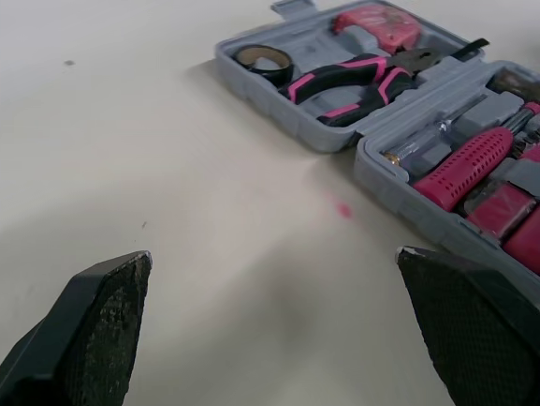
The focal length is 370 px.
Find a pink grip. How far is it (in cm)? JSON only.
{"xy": [445, 187], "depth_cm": 18.5}
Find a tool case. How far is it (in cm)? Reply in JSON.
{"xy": [451, 83], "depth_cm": 25.2}
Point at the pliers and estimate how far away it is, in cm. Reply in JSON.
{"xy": [393, 72], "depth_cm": 25.0}
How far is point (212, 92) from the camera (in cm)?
24.1
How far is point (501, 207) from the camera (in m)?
0.180
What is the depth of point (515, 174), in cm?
19.9
